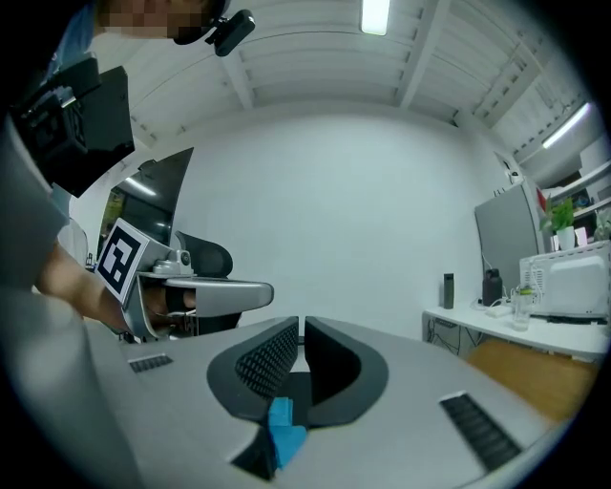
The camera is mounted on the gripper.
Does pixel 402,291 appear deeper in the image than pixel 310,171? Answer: No.
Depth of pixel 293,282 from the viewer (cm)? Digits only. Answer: 83.4
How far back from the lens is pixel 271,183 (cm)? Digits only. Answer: 97.3
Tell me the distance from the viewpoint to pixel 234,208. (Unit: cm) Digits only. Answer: 96.7
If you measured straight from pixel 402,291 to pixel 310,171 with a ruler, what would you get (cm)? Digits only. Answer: 100.4
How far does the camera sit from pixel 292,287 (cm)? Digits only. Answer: 82.9
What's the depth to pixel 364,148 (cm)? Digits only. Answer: 96.2
